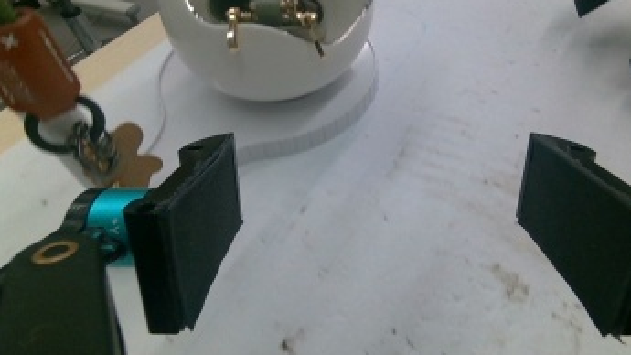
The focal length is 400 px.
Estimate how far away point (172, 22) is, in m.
0.22
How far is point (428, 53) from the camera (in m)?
0.33
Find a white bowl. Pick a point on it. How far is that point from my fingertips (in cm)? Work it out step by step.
Where the fingertips would meet: pixel (377, 180), depth ≈ 11.4 cm
White bowl: pixel (275, 70), depth ≈ 22.6 cm
Ahead = object depth − fingertip depth = 22.6 − 11.4 = 11.2 cm
Right of the fingertips ≈ -4.9 cm
Down from the fingertips ≈ -5.5 cm
Distance = √(ahead² + right² + down²) = √(11.2² + (-4.9)² + (-5.5)²) = 13.4 cm
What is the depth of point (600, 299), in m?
0.08
